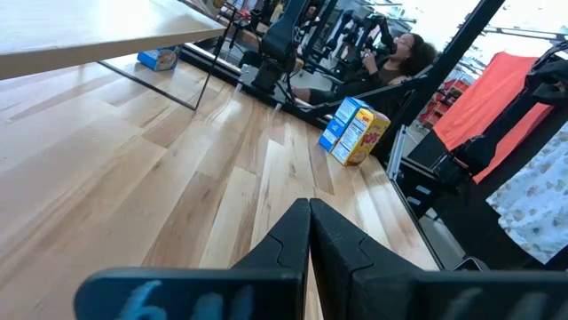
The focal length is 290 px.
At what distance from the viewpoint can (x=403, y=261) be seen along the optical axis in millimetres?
63

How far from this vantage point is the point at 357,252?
0.07 m

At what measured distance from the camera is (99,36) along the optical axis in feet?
0.59

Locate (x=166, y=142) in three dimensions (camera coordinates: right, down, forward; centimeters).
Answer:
(-16.0, -2.6, 38.5)

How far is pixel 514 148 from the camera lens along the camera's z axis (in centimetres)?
274.1

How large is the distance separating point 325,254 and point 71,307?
197mm

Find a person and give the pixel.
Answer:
(410, 52)

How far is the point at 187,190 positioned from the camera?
329mm

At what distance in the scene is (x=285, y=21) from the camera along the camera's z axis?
638 mm

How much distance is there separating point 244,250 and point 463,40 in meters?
0.69

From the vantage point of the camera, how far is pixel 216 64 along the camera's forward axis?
0.74 m

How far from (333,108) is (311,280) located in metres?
0.52

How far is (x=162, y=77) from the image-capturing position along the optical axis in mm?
552

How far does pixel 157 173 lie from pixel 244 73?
48.9cm

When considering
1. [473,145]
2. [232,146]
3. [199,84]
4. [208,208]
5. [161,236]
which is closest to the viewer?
[161,236]

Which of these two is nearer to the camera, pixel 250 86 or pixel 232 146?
pixel 232 146

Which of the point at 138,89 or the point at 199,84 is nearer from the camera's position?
the point at 138,89

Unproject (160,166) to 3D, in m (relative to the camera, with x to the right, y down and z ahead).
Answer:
(-0.148, 0.005, 0.339)
